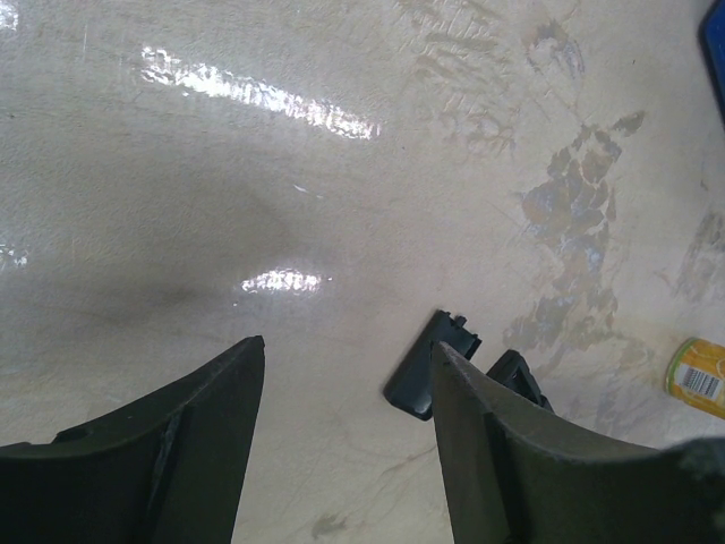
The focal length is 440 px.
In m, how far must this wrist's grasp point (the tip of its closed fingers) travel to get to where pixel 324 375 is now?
0.068

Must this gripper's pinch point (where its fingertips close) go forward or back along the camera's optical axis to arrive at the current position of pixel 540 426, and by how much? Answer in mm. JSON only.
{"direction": "back", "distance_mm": 70}

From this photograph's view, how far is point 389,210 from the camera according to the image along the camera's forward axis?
20.1 centimetres

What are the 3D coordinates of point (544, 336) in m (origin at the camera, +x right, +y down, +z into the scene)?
(0.118, 0.041, 0.298)

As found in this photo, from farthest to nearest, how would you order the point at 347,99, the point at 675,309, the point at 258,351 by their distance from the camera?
the point at 675,309 > the point at 347,99 > the point at 258,351

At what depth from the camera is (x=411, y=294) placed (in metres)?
0.224

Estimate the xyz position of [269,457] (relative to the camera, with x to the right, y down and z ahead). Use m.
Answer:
(-0.048, 0.086, 0.208)

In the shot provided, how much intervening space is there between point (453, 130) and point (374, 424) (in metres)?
0.156

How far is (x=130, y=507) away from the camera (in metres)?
0.064

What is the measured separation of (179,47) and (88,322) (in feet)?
0.317

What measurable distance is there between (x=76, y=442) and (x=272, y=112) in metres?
0.128

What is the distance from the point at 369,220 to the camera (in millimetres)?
197

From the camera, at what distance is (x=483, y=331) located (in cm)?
26.2

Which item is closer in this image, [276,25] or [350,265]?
[276,25]

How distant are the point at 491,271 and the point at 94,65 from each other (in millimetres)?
201

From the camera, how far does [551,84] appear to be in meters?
0.230

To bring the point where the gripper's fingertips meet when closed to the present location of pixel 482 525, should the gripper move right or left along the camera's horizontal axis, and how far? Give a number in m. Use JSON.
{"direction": "right", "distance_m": 0.030}

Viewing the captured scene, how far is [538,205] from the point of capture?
0.832ft

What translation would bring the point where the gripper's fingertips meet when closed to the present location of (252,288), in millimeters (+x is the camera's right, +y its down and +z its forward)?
(-39, -19, 29)

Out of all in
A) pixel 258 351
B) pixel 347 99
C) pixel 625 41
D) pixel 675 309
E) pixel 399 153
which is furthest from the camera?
pixel 675 309

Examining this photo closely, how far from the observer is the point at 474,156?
218 mm

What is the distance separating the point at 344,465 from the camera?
236 mm

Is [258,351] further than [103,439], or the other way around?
[258,351]

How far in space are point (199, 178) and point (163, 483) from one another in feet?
0.359

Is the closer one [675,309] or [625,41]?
[625,41]

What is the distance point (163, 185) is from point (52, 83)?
4.0cm

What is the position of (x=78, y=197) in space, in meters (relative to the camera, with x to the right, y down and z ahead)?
(-0.092, -0.025, 0.138)
